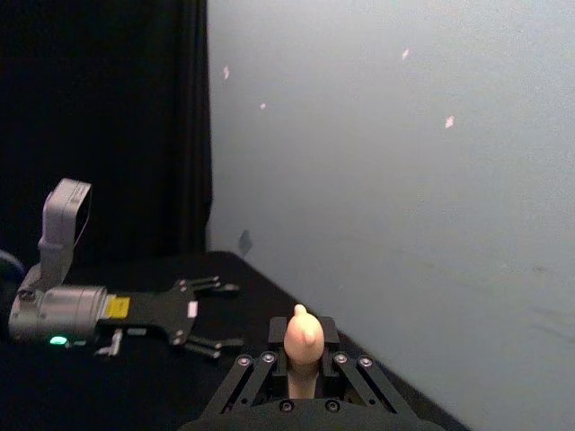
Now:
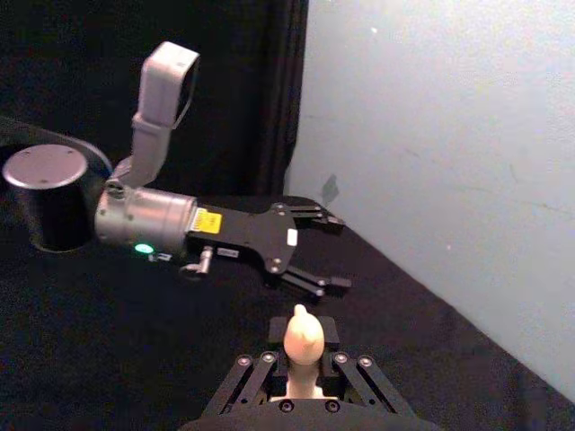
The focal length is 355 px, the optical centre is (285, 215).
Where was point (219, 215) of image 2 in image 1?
[127, 299]
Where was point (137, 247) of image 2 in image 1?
[51, 340]
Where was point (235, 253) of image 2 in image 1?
[143, 331]
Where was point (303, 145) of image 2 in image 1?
[218, 203]
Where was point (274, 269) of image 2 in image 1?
[177, 341]
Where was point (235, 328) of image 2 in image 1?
[156, 394]
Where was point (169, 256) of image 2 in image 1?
[84, 341]
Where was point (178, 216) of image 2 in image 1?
[88, 308]
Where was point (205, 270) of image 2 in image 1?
[115, 352]
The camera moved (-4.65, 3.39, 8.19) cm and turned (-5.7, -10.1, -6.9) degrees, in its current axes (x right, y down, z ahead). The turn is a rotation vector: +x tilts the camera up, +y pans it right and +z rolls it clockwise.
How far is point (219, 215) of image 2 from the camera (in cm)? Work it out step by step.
Match in image 1: (127, 299)
Lens distortion: small
With the camera's turn undone = (127, 299) rotated by (5.7, 10.1, 6.9) degrees = (193, 244)
Disparity in y = 244 − 215 = 29 px
Pixels from centre = 244 − 215 = 29 px
Depth = (focal length × move down − pixels from centre × move ahead) ÷ disparity = (355 × 3.39 − 29 × 8.19) ÷ 29 = (1203.45 − 237.51) ÷ 29 = 965.94 ÷ 29 = 33.3 cm
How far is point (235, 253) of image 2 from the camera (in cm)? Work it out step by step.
Match in image 1: (143, 331)
Lens distortion: small
With the camera's turn undone = (143, 331) rotated by (5.7, 10.1, 6.9) degrees = (204, 275)
Disparity in x = 204 − 235 = -31 px
Pixels from centre = 204 − 285 = -81 px
Depth = (focal length × move right − pixels from centre × move ahead) ÷ disparity = (355 × (-4.65) − (-81) × 8.19) ÷ (-31) = (-1650.75 − (-663.39)) ÷ (-31) = -987.36 ÷ (-31) = 31.9 cm
